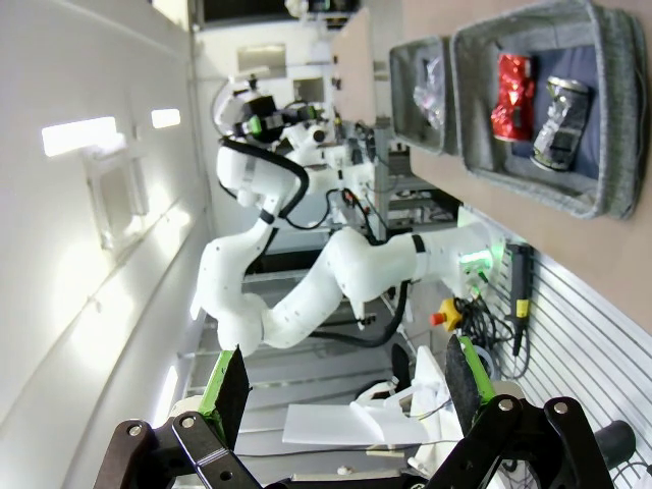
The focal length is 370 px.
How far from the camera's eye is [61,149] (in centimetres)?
192.0

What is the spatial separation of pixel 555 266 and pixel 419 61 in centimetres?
54.7

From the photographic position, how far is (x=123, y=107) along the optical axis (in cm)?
285.2

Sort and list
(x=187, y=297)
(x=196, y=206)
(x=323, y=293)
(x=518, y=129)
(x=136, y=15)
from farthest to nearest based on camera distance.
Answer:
(x=196, y=206) → (x=187, y=297) → (x=136, y=15) → (x=323, y=293) → (x=518, y=129)

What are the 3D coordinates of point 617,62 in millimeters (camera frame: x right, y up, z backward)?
(265, 172, -227)

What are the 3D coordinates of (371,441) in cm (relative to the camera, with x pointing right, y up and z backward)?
(11.3, -46.1, -82.9)

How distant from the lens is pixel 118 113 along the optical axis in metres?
2.751

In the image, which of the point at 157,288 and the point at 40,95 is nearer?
the point at 40,95

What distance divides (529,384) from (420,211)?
5.525ft

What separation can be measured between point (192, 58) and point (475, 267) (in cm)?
538.4

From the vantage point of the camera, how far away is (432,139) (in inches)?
31.56

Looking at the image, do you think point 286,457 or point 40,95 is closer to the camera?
point 40,95

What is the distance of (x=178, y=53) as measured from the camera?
4.400 metres

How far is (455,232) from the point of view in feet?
2.971

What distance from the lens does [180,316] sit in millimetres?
3787

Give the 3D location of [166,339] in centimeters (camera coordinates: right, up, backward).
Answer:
(-152.7, -83.6, -332.3)

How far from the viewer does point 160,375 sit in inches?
118.22

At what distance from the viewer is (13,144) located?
1.439 m

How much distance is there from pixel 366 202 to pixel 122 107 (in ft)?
7.901

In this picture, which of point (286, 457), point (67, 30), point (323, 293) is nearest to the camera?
point (323, 293)

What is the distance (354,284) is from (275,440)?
2.778 metres

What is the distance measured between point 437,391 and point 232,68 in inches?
205.65
